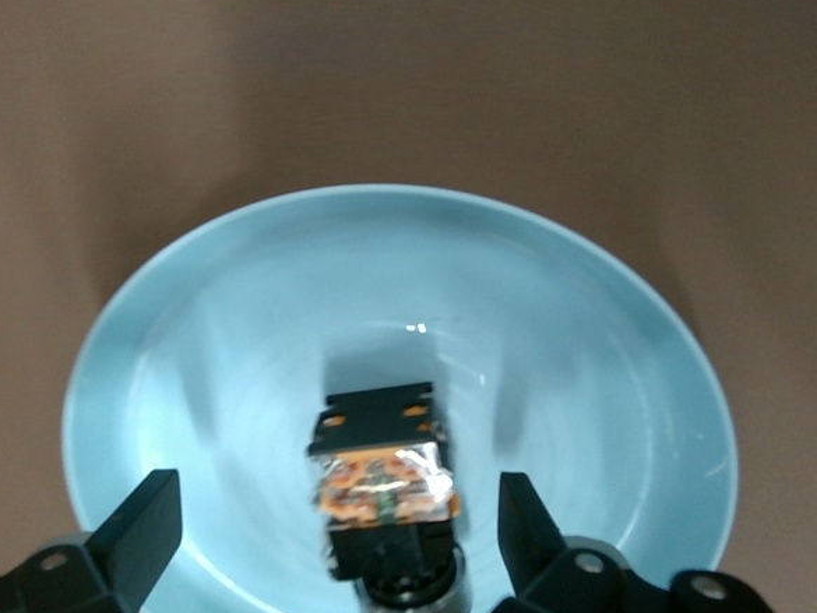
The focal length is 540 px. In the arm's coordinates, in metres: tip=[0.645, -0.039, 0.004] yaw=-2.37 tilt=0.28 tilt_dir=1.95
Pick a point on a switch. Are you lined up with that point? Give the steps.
Switch: pixel (383, 493)
Going straight down, the gripper lands at: (340, 502)
Offset right in the picture ≈ 0.015 m
Offset up in the picture ≈ 0.021 m
Picture right, in the arm's axes = (cos(yaw), sin(yaw)) = (cos(-2.37), sin(-2.37)) = (-0.717, -0.697)
Picture up, in the arm's axes = (-sin(yaw), cos(yaw)) = (0.697, -0.717)
Move = offset right × picture right + offset up × picture up = 0.015 × (-0.717, -0.697) + 0.021 × (0.697, -0.717) = (0.004, -0.026) m
Target = tip + move = (0.645, -0.039) + (0.004, -0.026) = (0.649, -0.065) m
Length of the move = √(0.004² + (-0.026)²) = 0.026 m
Lined up (within 0.02 m)? 0.026 ≥ 0.02, so no
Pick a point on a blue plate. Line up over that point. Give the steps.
Blue plate: pixel (580, 335)
Going straight down, the gripper lands at: (340, 502)
Offset right in the picture ≈ 0.065 m
Offset up in the picture ≈ 0.055 m
Picture right, in the arm's axes = (cos(yaw), sin(yaw)) = (cos(-2.37), sin(-2.37)) = (-0.717, -0.697)
Picture up, in the arm's axes = (-sin(yaw), cos(yaw)) = (0.697, -0.717)
Move = offset right × picture right + offset up × picture up = 0.065 × (-0.717, -0.697) + 0.055 × (0.697, -0.717) = (-0.008, -0.085) m
Target = tip + move = (0.645, -0.039) + (-0.008, -0.085) = (0.637, -0.124) m
Length of the move = √((-0.008)² + (-0.085)²) = 0.085 m
Lined up to begin with (within 0.02 m)? 0.085 ≥ 0.02, so no
